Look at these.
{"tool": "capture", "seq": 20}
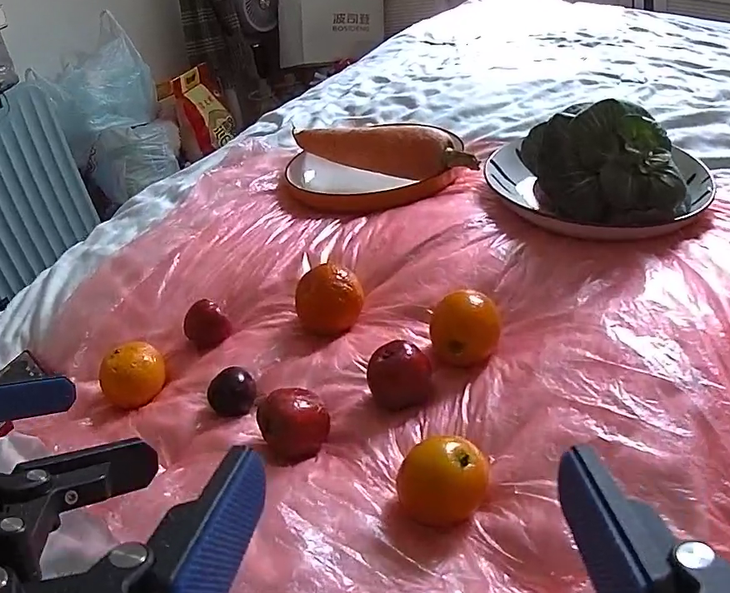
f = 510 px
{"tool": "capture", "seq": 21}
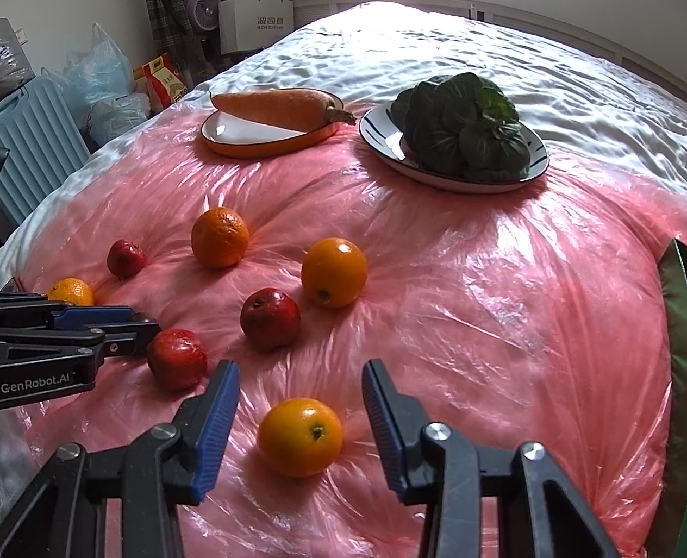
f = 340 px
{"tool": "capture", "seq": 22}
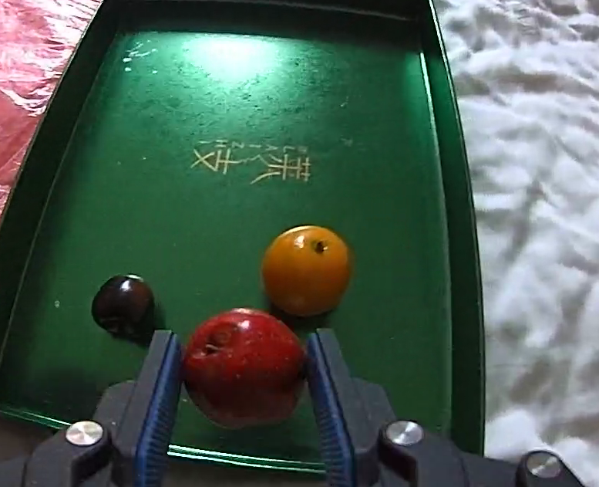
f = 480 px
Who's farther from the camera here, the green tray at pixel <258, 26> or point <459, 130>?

the green tray at pixel <258, 26>

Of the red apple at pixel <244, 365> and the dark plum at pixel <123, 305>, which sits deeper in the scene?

the dark plum

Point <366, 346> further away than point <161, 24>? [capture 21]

no

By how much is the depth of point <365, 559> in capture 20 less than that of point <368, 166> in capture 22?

7.6 cm

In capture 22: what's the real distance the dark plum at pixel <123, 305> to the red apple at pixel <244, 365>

~9.9 cm

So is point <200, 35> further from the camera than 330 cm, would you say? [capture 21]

no

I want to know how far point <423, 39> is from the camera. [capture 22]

~29.6 cm

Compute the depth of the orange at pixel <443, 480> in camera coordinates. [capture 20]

~18.6 cm

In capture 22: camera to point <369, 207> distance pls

~24.3 cm

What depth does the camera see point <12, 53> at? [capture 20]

~118.0 cm

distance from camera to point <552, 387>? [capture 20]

~22.8 cm

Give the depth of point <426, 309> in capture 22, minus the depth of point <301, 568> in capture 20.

4.8 cm

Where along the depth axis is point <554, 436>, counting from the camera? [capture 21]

~12.5 cm

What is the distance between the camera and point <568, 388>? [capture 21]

~13.7 cm

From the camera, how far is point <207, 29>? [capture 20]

~169.2 cm

